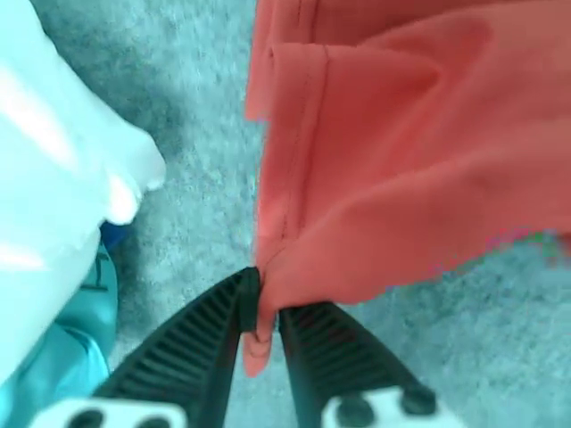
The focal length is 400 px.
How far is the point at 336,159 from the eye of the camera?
0.493 ft

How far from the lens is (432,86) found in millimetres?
145

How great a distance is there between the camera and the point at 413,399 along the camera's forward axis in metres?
0.076

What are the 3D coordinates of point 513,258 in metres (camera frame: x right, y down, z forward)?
(0.116, 0.022, 0.204)

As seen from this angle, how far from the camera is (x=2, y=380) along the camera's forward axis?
0.109 m

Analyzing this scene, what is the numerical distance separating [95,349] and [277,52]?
0.144 m

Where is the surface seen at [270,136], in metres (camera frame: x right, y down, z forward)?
(-0.005, -0.029, 0.147)

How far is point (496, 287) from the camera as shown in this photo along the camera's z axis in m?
0.211

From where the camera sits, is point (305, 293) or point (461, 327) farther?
point (461, 327)

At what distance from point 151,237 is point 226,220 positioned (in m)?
0.038

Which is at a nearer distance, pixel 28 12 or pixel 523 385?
pixel 28 12

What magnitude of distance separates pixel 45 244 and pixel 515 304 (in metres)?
0.219

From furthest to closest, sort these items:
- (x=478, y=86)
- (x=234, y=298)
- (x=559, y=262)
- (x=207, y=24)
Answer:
(x=559, y=262)
(x=207, y=24)
(x=478, y=86)
(x=234, y=298)

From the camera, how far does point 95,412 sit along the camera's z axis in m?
0.071

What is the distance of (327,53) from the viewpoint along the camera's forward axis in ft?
0.458

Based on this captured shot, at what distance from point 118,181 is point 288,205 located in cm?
6.1

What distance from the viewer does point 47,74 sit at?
0.467 ft

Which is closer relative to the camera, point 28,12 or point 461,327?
point 28,12

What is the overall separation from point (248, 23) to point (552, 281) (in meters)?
0.196

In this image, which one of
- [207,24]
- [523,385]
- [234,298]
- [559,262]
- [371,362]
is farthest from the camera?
[523,385]

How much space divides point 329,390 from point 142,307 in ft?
0.501

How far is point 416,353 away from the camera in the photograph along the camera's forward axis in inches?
8.89

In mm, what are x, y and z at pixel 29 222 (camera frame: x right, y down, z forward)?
(-75, 2, 119)
